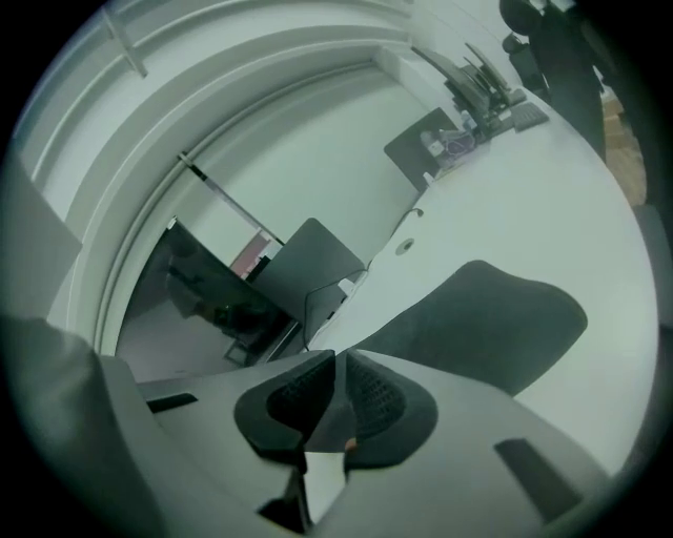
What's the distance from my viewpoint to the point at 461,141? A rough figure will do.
From the viewpoint of this photo, the point at 461,141 is 55 cm away.

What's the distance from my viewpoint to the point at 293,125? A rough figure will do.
From the viewpoint of this photo, the point at 293,125 is 72 cm away.

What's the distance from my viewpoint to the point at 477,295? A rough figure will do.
From the viewpoint of this photo, the point at 477,295 is 18 cm away.

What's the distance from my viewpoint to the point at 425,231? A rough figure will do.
From the viewpoint of this photo, the point at 425,231 is 42 cm away.

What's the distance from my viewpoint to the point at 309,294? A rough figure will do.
From the viewpoint of this photo, the point at 309,294 is 46 cm away.

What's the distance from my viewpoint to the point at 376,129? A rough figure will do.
From the viewpoint of this photo, the point at 376,129 is 86 cm away.

